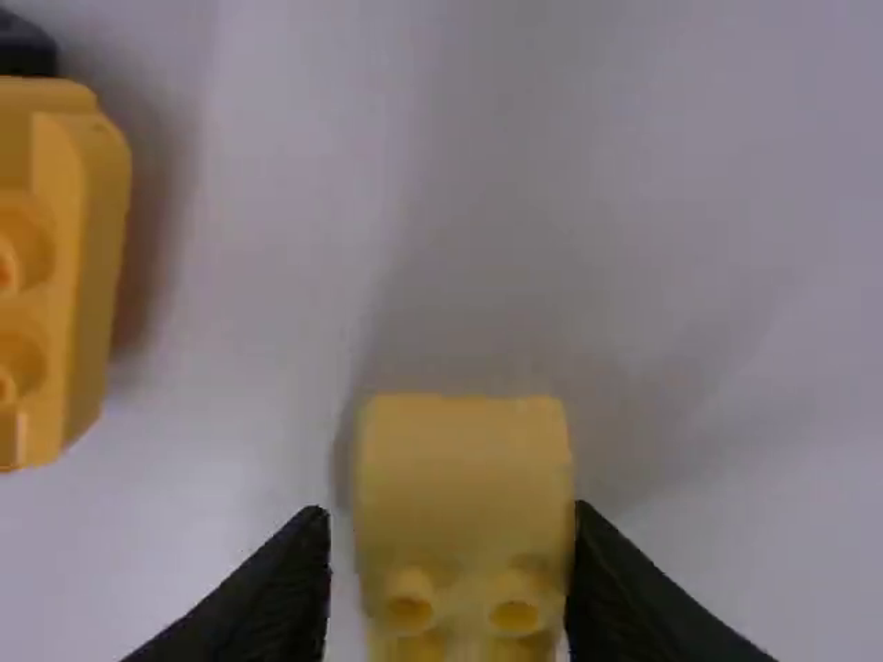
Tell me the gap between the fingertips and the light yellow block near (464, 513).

2 centimetres

